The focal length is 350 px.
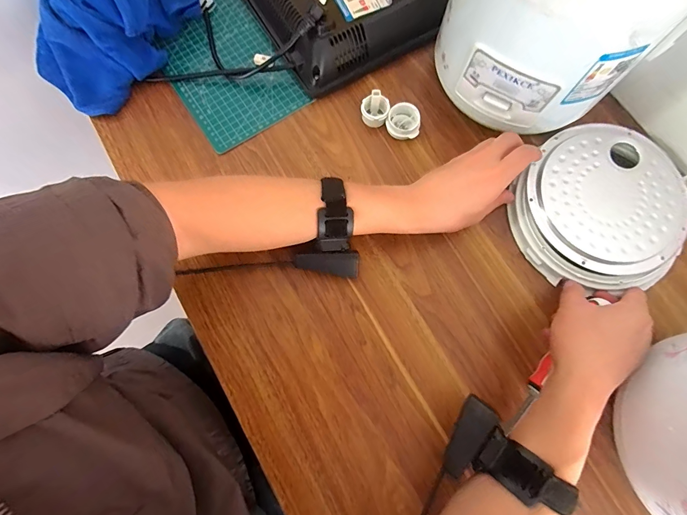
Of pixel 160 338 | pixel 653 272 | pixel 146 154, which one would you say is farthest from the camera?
pixel 160 338

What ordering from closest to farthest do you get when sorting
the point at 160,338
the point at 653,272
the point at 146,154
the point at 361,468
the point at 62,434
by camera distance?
the point at 62,434, the point at 361,468, the point at 653,272, the point at 146,154, the point at 160,338

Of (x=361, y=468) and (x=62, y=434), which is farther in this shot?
(x=361, y=468)

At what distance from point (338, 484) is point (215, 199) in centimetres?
30.3

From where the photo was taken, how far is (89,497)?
221mm

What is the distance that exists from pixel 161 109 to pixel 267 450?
1.414ft

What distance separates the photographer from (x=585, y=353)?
0.30m

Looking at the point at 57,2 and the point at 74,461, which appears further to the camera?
the point at 57,2

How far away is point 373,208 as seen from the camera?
13.90 inches

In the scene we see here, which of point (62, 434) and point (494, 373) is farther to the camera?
point (494, 373)

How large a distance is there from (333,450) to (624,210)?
415mm

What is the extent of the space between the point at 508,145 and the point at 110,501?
17.85 inches

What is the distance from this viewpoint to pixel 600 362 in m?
0.29

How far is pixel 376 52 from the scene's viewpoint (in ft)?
1.49

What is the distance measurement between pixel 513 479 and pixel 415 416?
0.11 meters

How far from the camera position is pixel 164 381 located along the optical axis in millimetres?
431

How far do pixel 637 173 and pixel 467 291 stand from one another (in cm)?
24.4

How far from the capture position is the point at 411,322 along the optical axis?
0.39 metres

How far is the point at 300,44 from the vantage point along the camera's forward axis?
438mm

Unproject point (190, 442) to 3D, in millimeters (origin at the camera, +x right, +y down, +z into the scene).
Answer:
(-151, 182, 346)

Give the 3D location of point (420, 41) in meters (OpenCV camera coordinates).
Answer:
(0.102, -0.284, 0.462)

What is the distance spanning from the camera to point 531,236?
0.40 metres

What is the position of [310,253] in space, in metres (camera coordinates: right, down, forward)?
(-0.035, -0.005, 0.377)
